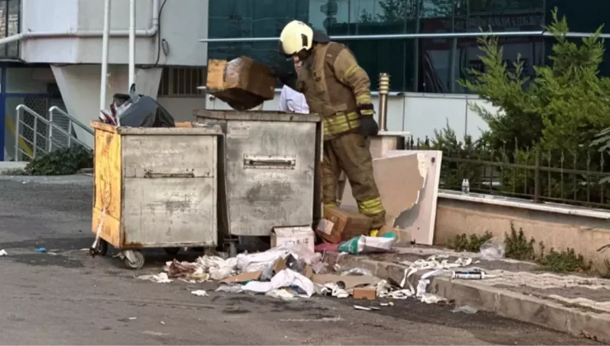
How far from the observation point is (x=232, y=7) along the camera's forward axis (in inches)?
739

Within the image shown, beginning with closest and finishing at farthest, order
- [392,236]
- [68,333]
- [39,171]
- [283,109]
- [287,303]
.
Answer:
[68,333] < [287,303] < [392,236] < [283,109] < [39,171]

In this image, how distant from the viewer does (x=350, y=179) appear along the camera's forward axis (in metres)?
9.51

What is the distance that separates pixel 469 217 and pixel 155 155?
9.41 feet

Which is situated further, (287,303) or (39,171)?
(39,171)

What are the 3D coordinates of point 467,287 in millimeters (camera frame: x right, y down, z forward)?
(1178, 826, 7371)

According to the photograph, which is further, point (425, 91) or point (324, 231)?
point (425, 91)

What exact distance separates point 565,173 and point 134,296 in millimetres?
3715

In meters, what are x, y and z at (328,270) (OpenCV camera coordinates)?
(0.20, 0.83, 8.64)

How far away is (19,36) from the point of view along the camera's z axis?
2166 cm

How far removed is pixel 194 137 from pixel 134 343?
9.96 feet

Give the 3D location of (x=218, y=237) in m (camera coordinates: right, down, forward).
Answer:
(-0.76, 0.57, 9.01)

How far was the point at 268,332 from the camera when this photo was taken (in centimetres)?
638

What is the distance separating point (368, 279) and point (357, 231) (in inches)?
48.1

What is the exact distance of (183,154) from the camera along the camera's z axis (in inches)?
339

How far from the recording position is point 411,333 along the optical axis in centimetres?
650

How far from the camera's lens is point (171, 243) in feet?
28.3

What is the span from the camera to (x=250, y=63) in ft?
30.4

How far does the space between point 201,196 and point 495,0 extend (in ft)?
20.6

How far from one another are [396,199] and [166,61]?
39.8 ft

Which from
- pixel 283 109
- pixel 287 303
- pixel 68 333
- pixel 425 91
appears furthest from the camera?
pixel 425 91

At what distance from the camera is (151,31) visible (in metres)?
20.5

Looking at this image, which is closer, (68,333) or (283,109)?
(68,333)
